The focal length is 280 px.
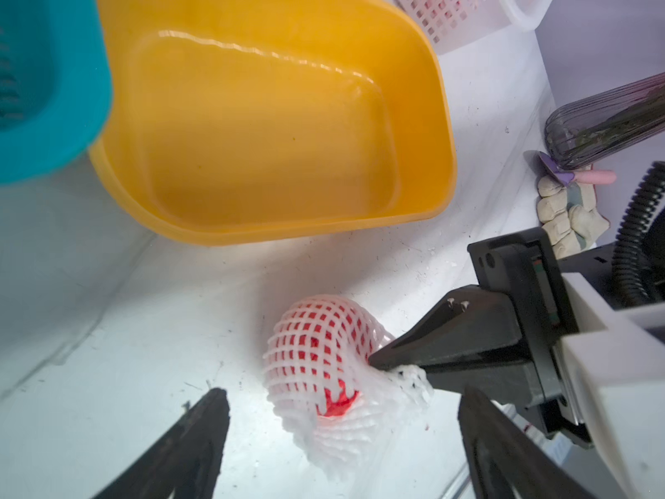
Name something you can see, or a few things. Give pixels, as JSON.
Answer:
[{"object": "white foam net", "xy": [314, 346]}]

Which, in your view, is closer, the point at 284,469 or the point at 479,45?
the point at 284,469

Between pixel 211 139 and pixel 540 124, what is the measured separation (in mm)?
528

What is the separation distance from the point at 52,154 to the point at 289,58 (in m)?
0.202

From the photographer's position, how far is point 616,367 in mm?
69

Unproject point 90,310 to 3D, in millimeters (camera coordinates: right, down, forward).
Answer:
(-140, 33, 172)

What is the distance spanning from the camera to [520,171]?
0.412 metres

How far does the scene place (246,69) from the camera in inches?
8.80

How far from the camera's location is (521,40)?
458mm

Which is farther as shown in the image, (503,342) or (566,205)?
(566,205)

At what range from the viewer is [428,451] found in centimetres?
27.5

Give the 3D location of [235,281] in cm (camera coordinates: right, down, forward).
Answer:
(-7.0, 2.2, 20.8)

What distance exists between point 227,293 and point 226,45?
17.5cm

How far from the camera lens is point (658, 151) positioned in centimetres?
45.3

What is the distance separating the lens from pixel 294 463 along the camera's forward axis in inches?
8.48

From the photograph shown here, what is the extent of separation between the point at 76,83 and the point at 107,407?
16.3 cm

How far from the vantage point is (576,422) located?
0.128 metres

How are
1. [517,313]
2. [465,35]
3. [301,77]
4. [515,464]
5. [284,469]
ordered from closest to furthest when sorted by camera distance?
[515,464], [517,313], [284,469], [301,77], [465,35]
